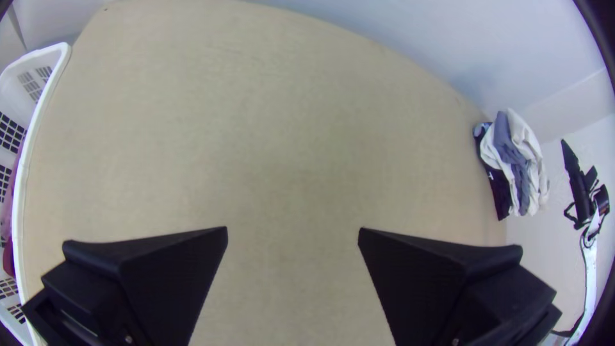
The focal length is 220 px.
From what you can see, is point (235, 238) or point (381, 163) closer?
point (235, 238)

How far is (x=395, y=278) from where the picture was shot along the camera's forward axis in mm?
73

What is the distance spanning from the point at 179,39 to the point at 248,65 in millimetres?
120

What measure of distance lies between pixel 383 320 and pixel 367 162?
24.4cm

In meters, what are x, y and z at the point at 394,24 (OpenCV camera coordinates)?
(0.228, -0.339, 0.365)

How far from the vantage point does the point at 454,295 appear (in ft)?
0.138

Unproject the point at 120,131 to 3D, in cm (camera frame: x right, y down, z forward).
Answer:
(-20.7, -5.5, 20.3)

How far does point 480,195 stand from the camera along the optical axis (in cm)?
42.6

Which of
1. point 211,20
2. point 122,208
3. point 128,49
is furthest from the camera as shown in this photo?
point 211,20

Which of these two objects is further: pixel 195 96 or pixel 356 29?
pixel 356 29

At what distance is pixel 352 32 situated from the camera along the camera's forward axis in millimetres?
372

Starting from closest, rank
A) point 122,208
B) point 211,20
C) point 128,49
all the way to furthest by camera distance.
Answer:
point 122,208, point 128,49, point 211,20

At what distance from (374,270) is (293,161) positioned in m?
0.191

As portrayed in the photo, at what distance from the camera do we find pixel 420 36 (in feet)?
1.259

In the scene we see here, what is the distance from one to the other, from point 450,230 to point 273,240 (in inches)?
14.06

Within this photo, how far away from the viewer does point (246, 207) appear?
23.8 centimetres

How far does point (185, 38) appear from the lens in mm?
254

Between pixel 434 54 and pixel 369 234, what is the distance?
0.591 metres

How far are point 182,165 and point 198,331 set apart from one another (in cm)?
19.1

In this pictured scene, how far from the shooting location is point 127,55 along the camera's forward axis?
0.220 m

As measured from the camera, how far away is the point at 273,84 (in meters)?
0.283

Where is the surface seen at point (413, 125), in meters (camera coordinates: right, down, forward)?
(0.229, -0.097, 0.365)

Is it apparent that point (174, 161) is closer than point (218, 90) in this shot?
Yes
